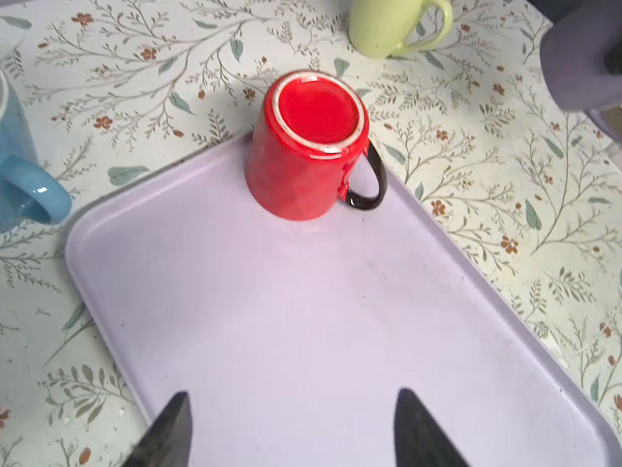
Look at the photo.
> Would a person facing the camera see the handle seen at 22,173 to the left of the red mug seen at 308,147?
no
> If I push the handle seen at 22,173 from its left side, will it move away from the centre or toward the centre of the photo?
toward the centre
